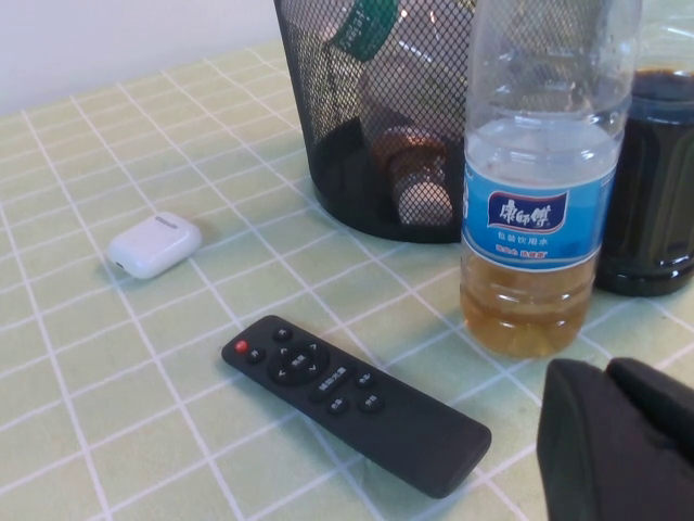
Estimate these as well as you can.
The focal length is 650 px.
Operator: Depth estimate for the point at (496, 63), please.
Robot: Roughly 25.4 centimeters.
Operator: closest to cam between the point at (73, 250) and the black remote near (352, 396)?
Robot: The black remote near (352, 396).
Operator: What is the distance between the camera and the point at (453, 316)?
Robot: Roughly 36.7 centimeters.
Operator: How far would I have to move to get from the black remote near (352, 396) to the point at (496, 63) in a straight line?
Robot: Roughly 15.8 centimeters.
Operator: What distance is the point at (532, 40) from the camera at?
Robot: Roughly 24.4 centimeters.
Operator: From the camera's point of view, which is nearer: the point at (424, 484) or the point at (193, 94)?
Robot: The point at (424, 484).
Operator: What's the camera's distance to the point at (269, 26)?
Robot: Roughly 76.2 centimeters.
